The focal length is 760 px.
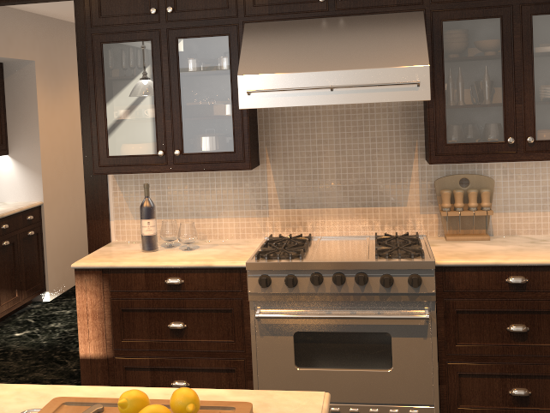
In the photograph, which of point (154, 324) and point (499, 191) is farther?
point (499, 191)

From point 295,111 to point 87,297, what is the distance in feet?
5.04

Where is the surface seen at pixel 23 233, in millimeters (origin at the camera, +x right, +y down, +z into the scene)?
(-2137, 231, 6362)

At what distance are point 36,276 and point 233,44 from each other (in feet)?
11.7

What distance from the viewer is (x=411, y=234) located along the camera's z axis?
14.2 ft

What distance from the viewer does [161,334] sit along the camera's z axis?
3968 mm

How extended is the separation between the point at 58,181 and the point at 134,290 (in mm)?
3405

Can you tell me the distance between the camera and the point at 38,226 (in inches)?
262

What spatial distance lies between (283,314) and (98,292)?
0.98 meters

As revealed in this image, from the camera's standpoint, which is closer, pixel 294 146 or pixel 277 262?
pixel 277 262

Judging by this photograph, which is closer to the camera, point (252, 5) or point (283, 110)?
point (252, 5)

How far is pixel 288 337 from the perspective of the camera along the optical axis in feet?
12.6

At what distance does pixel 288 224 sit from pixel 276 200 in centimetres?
15

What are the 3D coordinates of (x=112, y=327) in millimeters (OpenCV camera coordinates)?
(-852, 633, 3990)

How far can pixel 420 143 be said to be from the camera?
13.9ft

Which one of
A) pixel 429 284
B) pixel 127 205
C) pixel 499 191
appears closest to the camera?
pixel 429 284

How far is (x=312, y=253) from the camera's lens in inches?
155

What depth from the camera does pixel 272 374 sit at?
3.89 m

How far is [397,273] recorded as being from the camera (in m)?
3.70

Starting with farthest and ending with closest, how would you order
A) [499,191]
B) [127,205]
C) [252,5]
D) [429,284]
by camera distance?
[127,205] > [499,191] > [252,5] > [429,284]

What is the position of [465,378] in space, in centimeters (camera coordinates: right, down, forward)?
(91, 82, 379)

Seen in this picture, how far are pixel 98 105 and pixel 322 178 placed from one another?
1.33 metres

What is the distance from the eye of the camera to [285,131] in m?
4.33
